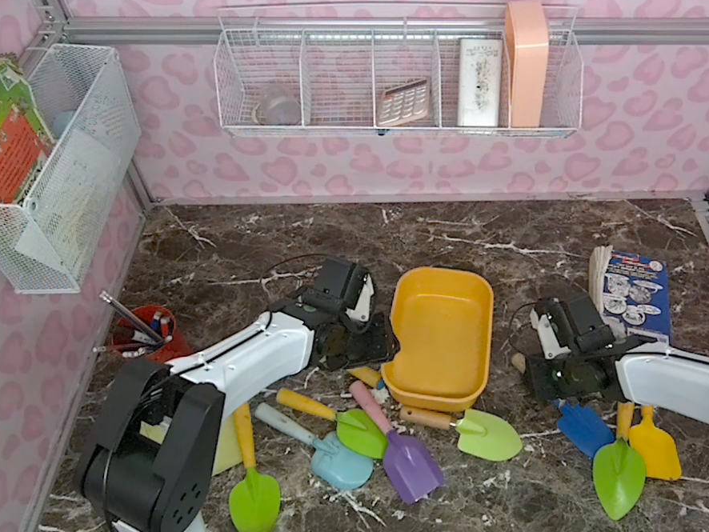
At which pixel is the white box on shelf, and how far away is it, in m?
(480, 60), 0.935 m
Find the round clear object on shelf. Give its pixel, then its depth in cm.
(274, 110), 94.8 cm
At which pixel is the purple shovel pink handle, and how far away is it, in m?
(414, 471), 0.868 m
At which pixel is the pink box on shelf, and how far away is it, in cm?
(526, 28), 83.3 cm
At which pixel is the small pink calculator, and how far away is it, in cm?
(409, 102), 96.3 cm
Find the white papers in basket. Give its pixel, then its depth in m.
(78, 174), 0.874 m
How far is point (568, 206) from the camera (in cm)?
122.6
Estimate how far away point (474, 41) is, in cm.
95.0
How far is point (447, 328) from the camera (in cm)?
103.7
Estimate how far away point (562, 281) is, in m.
1.10
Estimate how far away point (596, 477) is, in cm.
86.4
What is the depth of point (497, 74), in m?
0.94
